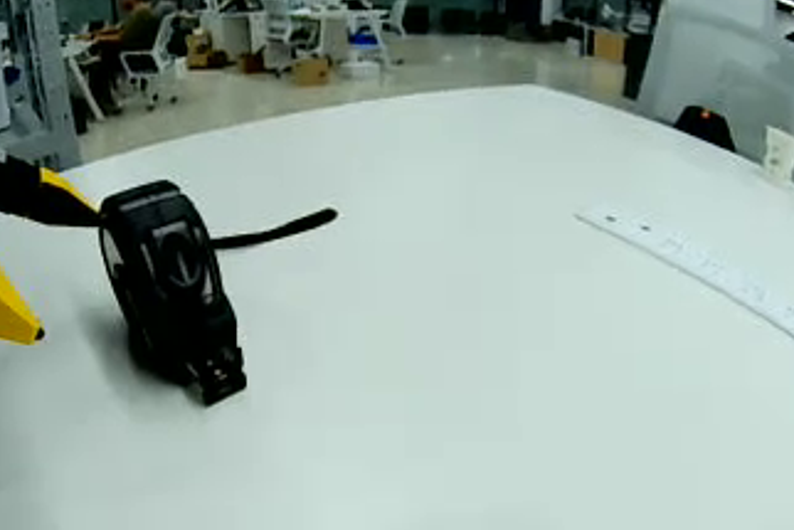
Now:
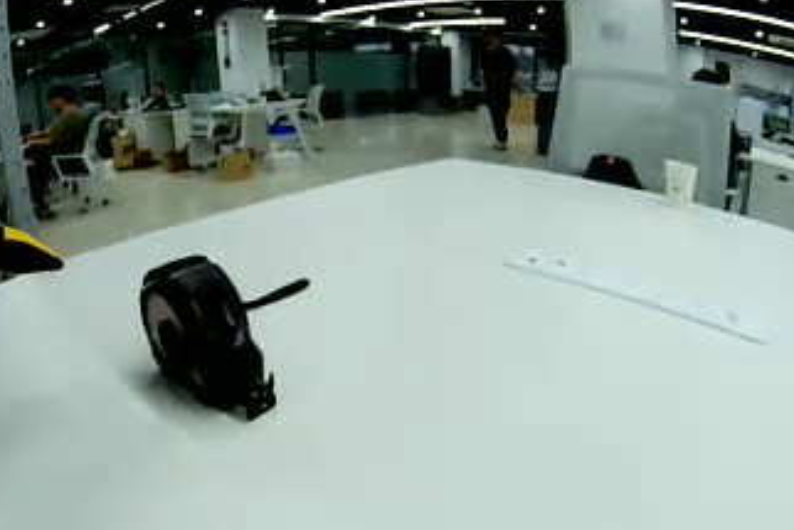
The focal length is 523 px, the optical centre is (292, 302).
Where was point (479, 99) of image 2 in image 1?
[568, 31]
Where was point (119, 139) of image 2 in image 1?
[194, 37]
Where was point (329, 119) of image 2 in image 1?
[412, 33]
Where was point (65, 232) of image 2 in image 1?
[129, 129]
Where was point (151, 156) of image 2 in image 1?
[225, 56]
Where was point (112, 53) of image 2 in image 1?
out of view
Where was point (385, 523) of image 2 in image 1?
out of view
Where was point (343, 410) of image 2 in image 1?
[327, 405]
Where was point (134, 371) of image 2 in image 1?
[99, 313]
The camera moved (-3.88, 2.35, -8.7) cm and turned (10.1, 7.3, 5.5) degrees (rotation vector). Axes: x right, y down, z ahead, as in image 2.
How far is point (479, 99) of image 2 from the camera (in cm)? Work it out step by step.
Match in image 1: (568, 31)
Lens distortion: too large to triangulate
Depth ≈ 521.3 cm
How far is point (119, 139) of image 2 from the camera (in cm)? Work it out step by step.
Match in image 1: (194, 37)
Lens distortion: too large to triangulate
Depth ≈ 512.6 cm
